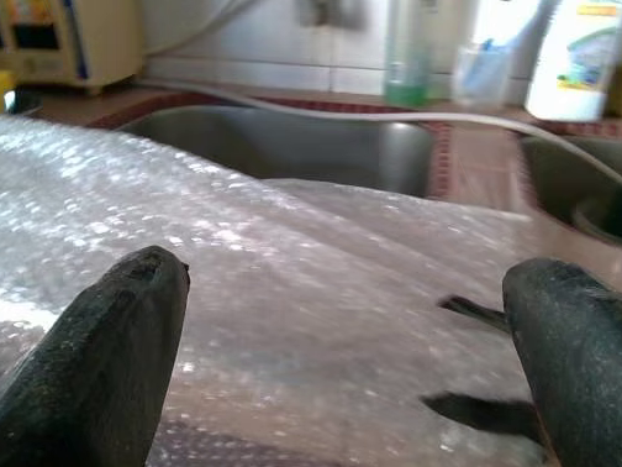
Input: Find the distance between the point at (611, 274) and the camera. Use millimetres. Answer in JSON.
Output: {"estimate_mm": 314}
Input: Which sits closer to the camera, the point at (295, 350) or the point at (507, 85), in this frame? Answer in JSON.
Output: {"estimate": "point at (295, 350)"}
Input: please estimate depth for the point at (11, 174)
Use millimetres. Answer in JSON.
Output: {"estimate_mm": 375}
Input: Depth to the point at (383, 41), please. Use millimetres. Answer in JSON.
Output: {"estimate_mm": 719}
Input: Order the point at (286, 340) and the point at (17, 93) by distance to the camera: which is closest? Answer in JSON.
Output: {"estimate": "point at (286, 340)"}
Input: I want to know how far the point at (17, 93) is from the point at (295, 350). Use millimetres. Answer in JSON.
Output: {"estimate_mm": 534}
